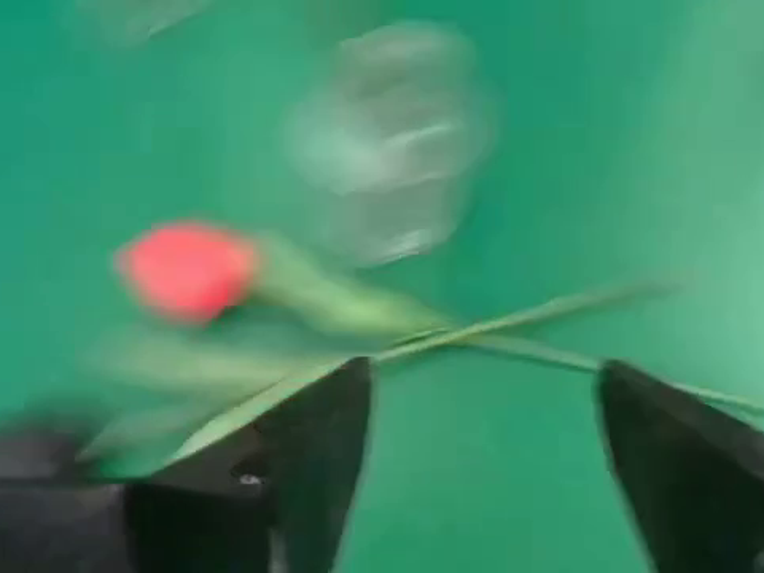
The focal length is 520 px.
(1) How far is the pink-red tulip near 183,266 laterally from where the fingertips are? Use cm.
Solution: left 12.3 centimeters
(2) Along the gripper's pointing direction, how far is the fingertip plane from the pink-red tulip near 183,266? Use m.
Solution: 0.121 meters
